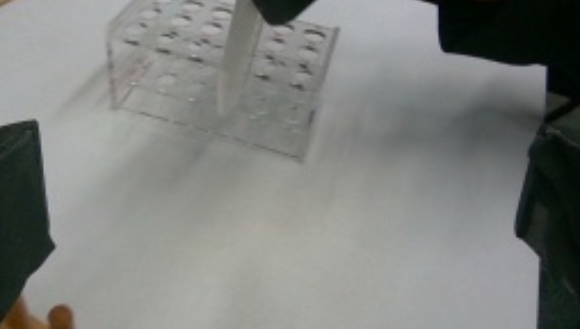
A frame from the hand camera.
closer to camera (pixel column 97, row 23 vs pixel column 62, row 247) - pixel column 62, row 247
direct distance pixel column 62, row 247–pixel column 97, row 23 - 25.0cm
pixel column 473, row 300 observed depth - 31.8cm
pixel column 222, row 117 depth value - 36.1cm
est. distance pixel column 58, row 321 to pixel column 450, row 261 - 24.0cm
